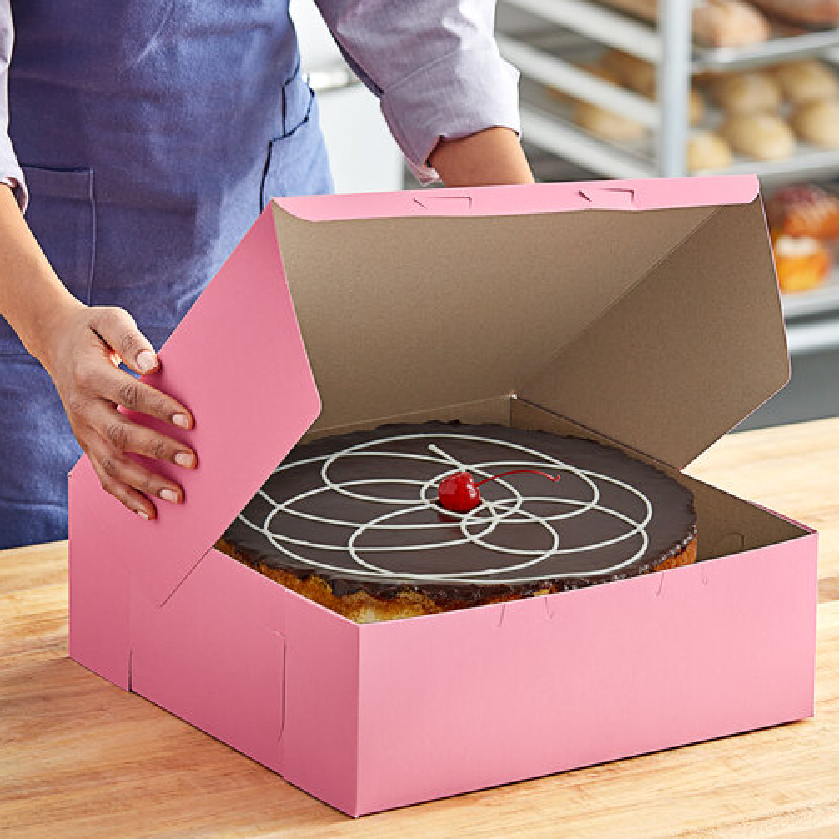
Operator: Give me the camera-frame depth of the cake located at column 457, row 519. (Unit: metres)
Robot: 1.405 m
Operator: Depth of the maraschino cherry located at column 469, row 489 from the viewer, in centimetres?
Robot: 141.4 cm
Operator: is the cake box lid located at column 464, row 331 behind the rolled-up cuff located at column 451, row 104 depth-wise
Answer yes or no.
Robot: no
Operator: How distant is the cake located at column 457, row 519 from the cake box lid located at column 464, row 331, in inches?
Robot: 6.6 in
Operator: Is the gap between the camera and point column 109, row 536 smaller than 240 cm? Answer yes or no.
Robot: yes
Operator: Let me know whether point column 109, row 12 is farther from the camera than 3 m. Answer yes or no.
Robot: no
